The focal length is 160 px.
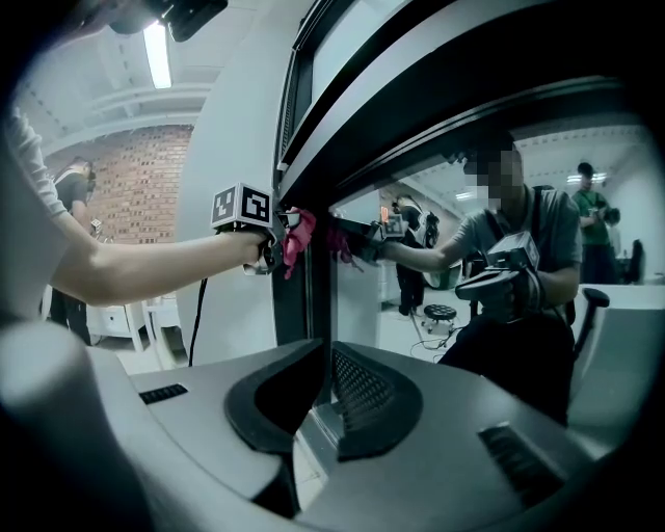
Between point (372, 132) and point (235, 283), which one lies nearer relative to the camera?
point (372, 132)

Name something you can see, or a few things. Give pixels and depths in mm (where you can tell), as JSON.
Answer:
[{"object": "cloth", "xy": [294, 235], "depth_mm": 360}, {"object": "glass", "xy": [467, 292]}]

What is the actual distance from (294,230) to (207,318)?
1.070 ft

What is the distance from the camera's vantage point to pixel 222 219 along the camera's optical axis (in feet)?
0.67

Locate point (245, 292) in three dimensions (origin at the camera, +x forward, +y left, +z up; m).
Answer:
(0.387, 0.219, -0.078)

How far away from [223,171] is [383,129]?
43.9 cm

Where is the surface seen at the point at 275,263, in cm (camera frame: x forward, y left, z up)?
(28.9, 9.8, 0.0)

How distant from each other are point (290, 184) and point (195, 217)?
27.6 cm

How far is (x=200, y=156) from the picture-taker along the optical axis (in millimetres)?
333

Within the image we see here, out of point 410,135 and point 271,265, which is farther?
point 271,265

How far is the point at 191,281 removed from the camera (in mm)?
181

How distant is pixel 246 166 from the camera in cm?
39.6

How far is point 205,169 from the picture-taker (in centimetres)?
34.4

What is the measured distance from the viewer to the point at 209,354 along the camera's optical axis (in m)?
0.34

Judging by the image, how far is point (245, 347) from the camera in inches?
15.10

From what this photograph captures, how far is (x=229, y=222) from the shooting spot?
206 millimetres

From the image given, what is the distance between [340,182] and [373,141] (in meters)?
0.13

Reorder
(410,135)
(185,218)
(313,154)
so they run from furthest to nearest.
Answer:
1. (185,218)
2. (313,154)
3. (410,135)
